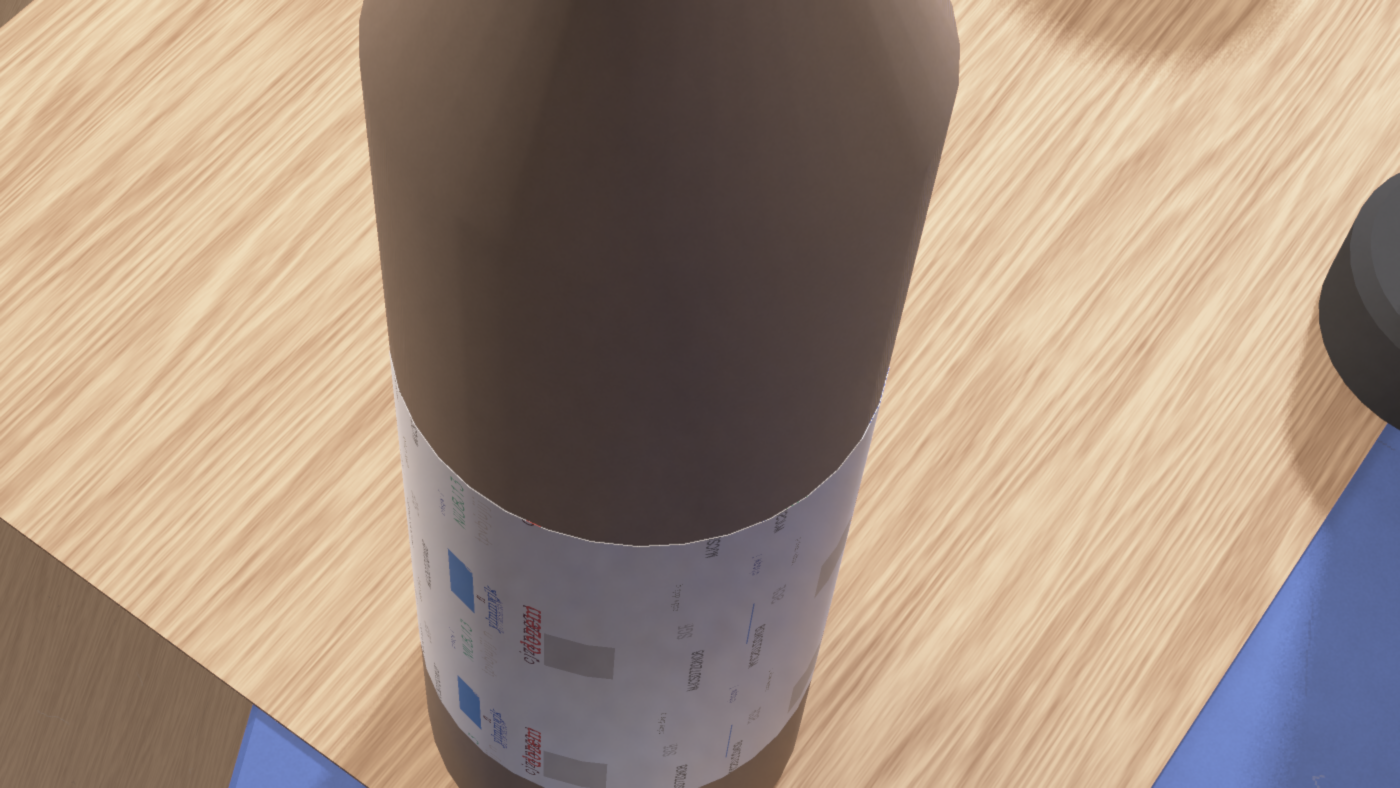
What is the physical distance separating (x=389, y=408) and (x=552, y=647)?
16.5 cm

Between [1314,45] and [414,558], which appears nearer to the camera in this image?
[414,558]

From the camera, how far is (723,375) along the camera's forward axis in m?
0.331

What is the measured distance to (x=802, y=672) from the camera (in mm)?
465

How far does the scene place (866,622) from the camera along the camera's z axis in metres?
0.541

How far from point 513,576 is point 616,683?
3.8cm

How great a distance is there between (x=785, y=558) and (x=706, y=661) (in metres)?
0.033

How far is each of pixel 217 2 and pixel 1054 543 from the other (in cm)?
27.5

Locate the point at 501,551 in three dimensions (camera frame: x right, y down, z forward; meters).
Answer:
(-0.034, 0.027, 0.389)

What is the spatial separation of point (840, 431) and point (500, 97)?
9.7 centimetres

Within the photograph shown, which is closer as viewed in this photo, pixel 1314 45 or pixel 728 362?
pixel 728 362

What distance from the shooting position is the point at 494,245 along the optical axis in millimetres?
311

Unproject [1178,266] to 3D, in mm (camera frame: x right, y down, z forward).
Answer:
(127, -34, 601)

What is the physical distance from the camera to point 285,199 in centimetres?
59.5

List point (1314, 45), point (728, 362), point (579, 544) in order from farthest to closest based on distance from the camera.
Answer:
point (1314, 45), point (579, 544), point (728, 362)

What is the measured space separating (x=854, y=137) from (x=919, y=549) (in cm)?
25.7

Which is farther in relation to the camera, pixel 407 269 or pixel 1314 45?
pixel 1314 45

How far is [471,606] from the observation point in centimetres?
41.8

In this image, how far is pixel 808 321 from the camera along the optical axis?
0.327m

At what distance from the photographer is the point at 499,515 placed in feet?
1.241

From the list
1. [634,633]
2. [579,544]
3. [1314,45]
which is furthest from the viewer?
[1314,45]

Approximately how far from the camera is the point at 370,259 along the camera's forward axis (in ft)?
1.926

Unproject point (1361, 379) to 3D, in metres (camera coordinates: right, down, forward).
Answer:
(0.168, -0.004, 0.573)
